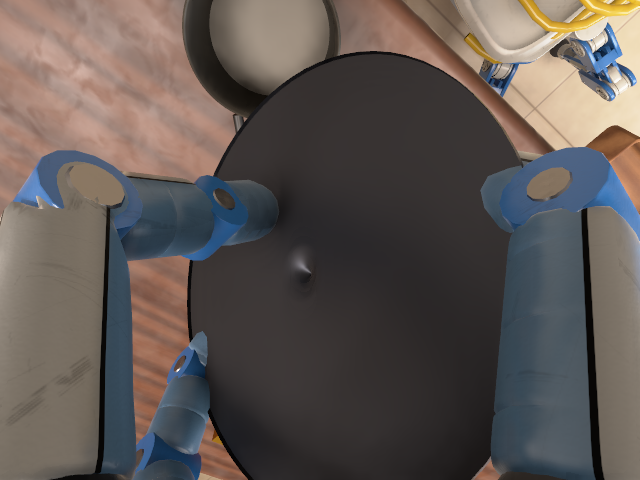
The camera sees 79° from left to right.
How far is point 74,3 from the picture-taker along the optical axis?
0.356 metres

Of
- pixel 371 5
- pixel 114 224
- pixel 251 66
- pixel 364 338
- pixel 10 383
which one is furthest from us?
pixel 251 66

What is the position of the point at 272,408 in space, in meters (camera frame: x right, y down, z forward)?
(-0.014, 0.050, 0.114)

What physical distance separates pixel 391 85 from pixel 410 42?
31.9 cm

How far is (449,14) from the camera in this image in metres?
1.029

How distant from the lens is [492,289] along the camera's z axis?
7.5cm

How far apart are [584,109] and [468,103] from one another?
4.520 feet

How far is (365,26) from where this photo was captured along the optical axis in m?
0.365

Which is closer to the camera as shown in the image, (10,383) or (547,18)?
(10,383)

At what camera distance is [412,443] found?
8.3 centimetres

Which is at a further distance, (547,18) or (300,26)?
(547,18)

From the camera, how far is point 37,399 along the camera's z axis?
0.140ft

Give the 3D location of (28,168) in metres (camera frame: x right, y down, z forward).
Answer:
(-0.339, -0.083, 0.450)

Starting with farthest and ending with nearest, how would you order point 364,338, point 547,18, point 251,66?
point 547,18, point 251,66, point 364,338

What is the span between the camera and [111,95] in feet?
1.320

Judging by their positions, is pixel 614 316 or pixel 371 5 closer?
pixel 614 316

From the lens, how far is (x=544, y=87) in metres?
1.133

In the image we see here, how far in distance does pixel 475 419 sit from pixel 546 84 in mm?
1322

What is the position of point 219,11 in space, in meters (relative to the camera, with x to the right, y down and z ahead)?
(-0.092, -0.209, 0.354)

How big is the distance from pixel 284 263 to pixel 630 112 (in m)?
1.474

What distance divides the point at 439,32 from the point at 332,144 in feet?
3.713

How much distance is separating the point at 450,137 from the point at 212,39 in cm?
35.3

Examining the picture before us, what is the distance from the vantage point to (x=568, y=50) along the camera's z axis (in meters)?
1.021
